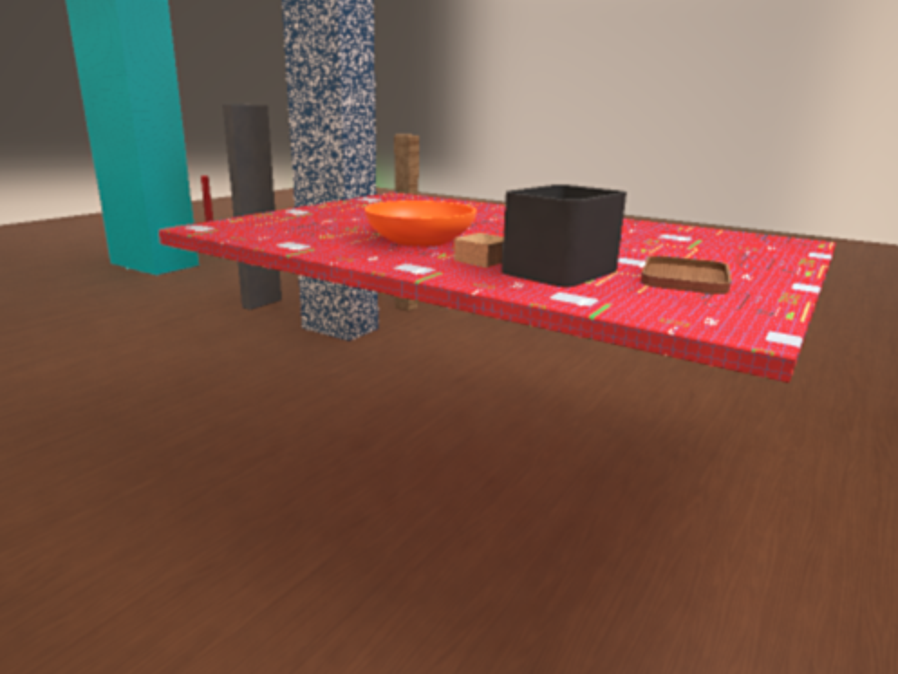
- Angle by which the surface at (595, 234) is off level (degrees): 90°
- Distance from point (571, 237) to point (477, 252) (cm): 18.1 cm
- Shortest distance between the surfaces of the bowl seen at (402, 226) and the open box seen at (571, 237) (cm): 13.9 cm
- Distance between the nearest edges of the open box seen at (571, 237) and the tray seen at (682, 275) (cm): 4.0 cm
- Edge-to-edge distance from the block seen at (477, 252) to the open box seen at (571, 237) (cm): 2.9 cm
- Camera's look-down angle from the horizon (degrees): 20°
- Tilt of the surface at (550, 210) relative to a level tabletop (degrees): 90°
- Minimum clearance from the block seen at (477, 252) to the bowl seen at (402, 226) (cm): 4.3 cm
